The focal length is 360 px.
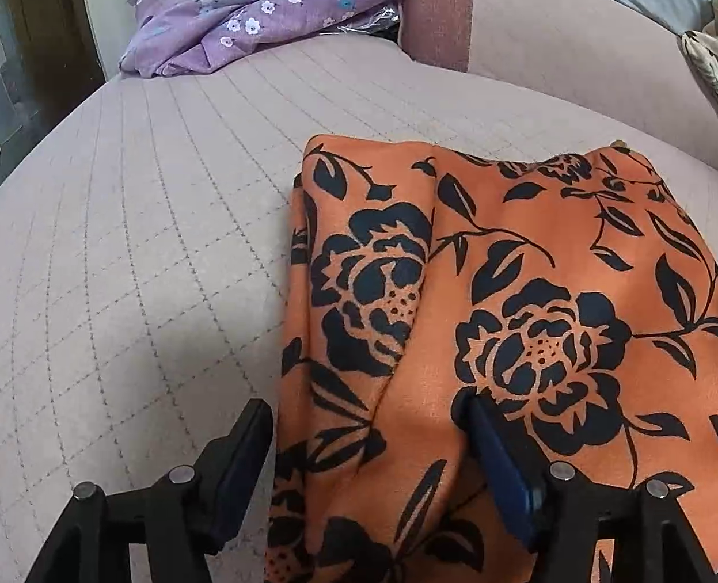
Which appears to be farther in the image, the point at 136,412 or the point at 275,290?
the point at 275,290

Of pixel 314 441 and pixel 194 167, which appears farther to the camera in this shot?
pixel 194 167

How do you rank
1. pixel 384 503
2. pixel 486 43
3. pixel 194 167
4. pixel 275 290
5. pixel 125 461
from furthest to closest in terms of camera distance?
1. pixel 486 43
2. pixel 194 167
3. pixel 275 290
4. pixel 125 461
5. pixel 384 503

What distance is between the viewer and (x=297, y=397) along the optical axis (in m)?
0.10

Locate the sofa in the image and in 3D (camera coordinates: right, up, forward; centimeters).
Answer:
(136,239), at (-12.9, 3.2, 17.6)

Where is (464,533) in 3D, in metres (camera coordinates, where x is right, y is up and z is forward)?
(0.028, -0.063, 0.074)

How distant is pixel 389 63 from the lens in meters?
0.37

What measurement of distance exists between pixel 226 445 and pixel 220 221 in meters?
0.14

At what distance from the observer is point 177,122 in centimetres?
27.1

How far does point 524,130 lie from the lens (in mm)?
281

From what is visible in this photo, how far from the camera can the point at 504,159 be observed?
23.9cm

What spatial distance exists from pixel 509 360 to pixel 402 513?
0.06 metres

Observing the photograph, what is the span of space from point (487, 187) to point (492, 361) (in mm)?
83

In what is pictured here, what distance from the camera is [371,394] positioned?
0.318 ft

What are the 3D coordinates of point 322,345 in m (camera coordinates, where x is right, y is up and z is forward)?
(-0.011, -0.016, 0.106)

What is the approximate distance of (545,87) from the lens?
0.39 m

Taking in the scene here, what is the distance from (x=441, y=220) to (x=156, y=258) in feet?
0.47

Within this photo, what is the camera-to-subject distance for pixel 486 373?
102 millimetres
